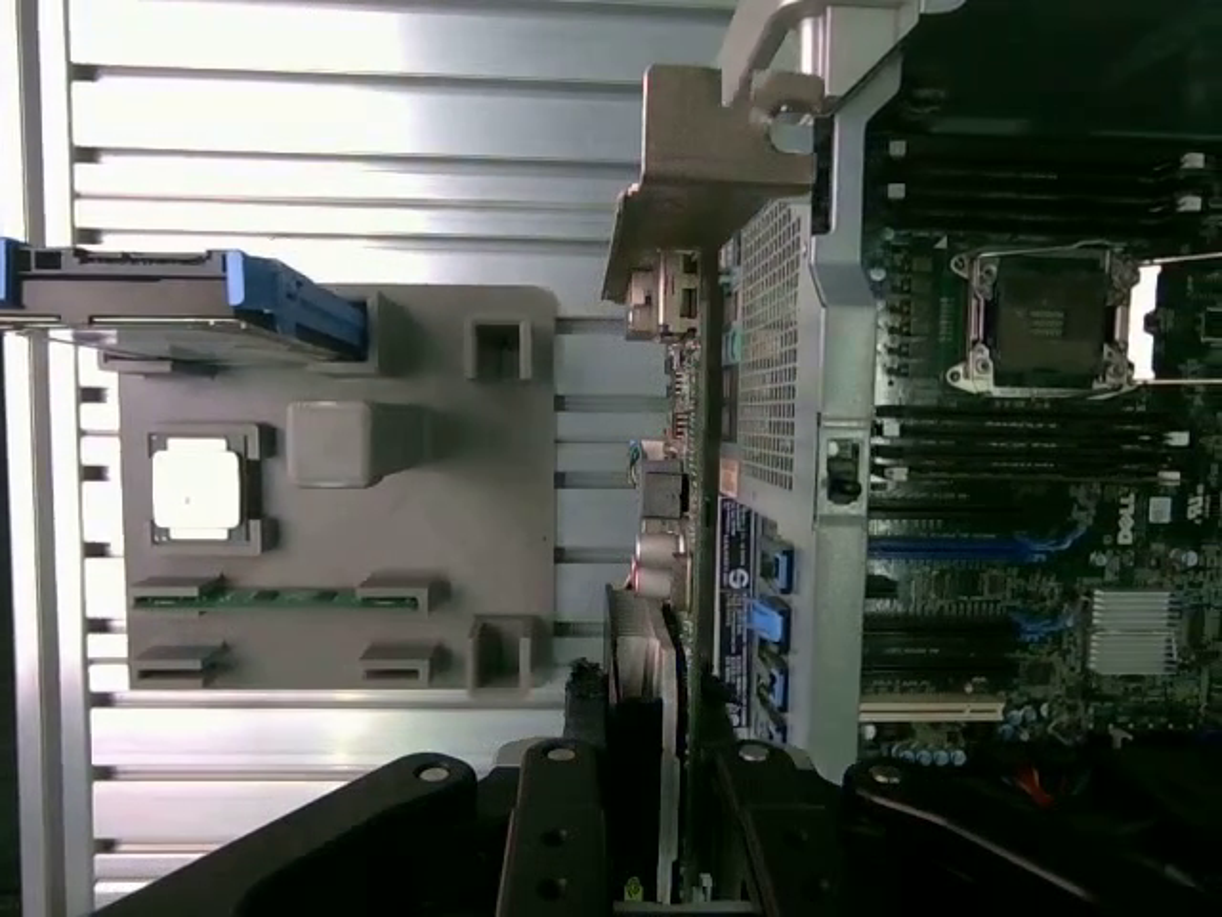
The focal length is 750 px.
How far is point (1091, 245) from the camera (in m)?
0.374
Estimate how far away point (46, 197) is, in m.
0.373
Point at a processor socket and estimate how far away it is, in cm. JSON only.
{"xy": [1045, 335], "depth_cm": 37.7}
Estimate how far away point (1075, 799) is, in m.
0.356
